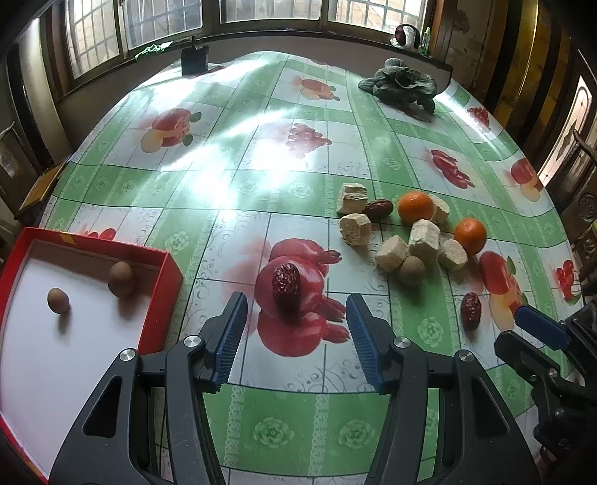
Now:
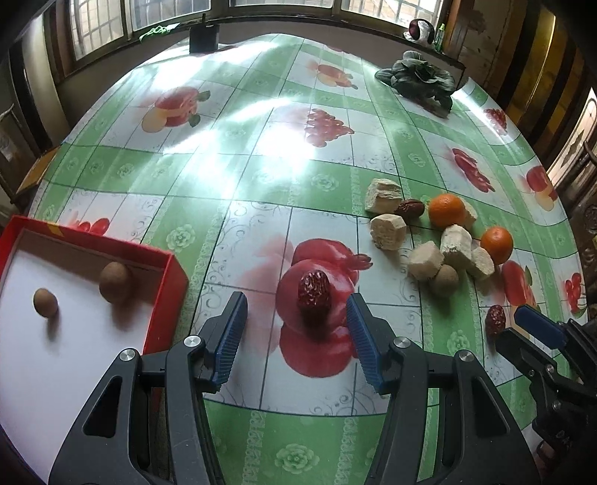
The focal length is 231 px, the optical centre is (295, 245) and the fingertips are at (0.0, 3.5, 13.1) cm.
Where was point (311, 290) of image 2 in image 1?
[281, 279]
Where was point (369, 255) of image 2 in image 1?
[339, 251]
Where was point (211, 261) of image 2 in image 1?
[201, 260]
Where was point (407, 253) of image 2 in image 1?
[376, 248]
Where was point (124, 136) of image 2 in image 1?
[125, 156]
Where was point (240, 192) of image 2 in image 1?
[226, 202]
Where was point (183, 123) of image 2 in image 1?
[177, 143]
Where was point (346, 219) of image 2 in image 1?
[319, 221]
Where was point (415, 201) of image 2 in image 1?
[383, 201]
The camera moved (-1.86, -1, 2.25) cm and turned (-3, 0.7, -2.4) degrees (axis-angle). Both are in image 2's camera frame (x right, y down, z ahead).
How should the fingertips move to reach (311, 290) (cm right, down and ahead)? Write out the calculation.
In image 1: (281, 279)
Lens distortion: small
Without the rotation = (281, 279) rotated by (3, -0.7, 2.4) degrees = (277, 266)
Parallax in x = 277 - 311 = -34 px
Pixels from centre = 277 - 295 = -18 px
Depth = (focal length * move right - pixels from centre * move ahead) / parallax = (231 * (-1.86) - (-18) * 2.25) / (-34) = (-429.66 - (-40.5)) / (-34) = -389.16 / (-34) = 11.4 cm
Right of the camera = (x - centre x) * depth / focal length = (311 - 295) * 11.4 / 231 = 0.8 cm
Down from the camera = (y - centre y) * depth / focal length = (290 - 245) * 11.4 / 231 = 2.2 cm
Offset = (right, down, depth) - fingertips = (0.8, 2.2, 11.4) - (0.0, 3.5, 13.1) = (0.8, -1.3, -1.7) cm
Between the fingers? maybe
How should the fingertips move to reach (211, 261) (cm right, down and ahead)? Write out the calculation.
In image 1: (201, 260)
Lens distortion: small
Without the rotation = (201, 260) rotated by (3, -0.7, 2.4) degrees = (198, 244)
Parallax in y = 244 - 261 = -17 px
Pixels from centre = 244 - 245 = -1 px
Depth = (focal length * move down - pixels from centre * move ahead) / parallax = (231 * (-1) - (-1) * 2.25) / (-17) = (-231 - (-2.25)) / (-17) = -228.75 / (-17) = 13.5 cm
Right of the camera: about -5.2 cm
Down from the camera: about 1.0 cm
Offset = (right, down, depth) - fingertips = (-5.2, 1.0, 13.5) - (0.0, 3.5, 13.1) = (-5.2, -2.5, 0.4) cm
Between the fingers? no
